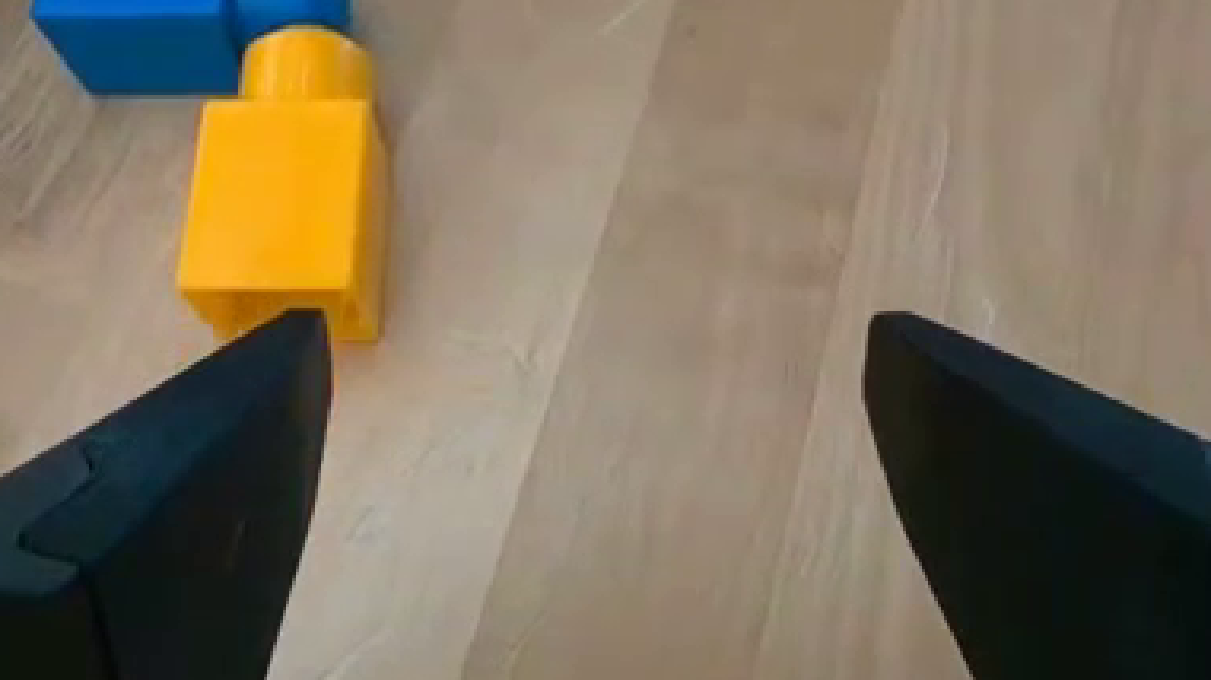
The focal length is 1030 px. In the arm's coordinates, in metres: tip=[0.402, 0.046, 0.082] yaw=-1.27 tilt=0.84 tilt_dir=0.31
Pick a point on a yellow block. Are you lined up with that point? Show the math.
Yellow block: pixel (284, 211)
Going straight down, the gripper lands at: (562, 527)
Offset right in the picture ≈ -0.049 m
Offset up in the picture ≈ 0.049 m
Picture right, in the arm's axes = (cos(yaw), sin(yaw)) = (cos(-1.27), sin(-1.27)) = (0.296, -0.955)
Picture up, in the arm's axes = (-sin(yaw), cos(yaw)) = (0.955, 0.296)
Move = offset right × picture right + offset up × picture up = -0.049 × (0.296, -0.955) + 0.049 × (0.955, 0.296) = (0.032, 0.061) m
Goal = tip + move = (0.402, 0.046) + (0.032, 0.061) = (0.434, 0.107) m
Length of the move = √(0.032² + 0.061²) = 0.069 m
Lined up (within 0.02 m)? 0.069 ≥ 0.02, so no
